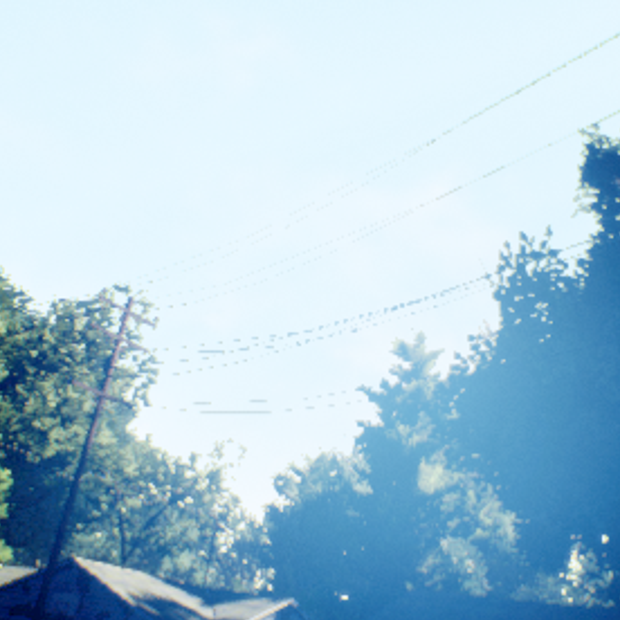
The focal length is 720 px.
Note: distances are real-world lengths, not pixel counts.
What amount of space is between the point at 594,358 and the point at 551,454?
5130 mm

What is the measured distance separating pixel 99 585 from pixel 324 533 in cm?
3123

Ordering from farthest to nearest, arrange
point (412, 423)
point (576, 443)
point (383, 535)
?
1. point (412, 423)
2. point (383, 535)
3. point (576, 443)

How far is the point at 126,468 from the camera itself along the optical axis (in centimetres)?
6408

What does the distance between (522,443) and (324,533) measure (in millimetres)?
31038

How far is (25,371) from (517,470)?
34.7 m

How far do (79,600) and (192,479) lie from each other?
3688 centimetres

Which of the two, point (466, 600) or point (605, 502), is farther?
point (466, 600)

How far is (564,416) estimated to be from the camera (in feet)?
112

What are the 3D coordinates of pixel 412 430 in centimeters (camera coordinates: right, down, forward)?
(733, 850, 4933)

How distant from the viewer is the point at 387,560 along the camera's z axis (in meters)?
43.9

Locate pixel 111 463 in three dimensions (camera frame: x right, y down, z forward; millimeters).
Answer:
(-16369, 13176, 61990)

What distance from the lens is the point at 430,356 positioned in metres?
51.1

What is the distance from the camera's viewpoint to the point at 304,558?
62.8 metres

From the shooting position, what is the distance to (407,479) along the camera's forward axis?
4788 cm

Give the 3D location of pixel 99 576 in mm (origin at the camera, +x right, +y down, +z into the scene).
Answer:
(-9086, 11880, 32538)

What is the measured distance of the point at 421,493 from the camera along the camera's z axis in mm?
45049

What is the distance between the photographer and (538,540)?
134 feet

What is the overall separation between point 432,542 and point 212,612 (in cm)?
1478

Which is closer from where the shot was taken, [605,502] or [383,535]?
[605,502]

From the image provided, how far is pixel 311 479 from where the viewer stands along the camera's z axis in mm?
68264

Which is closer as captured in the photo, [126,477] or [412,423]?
[412,423]

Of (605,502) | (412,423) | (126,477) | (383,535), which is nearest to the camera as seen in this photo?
(605,502)
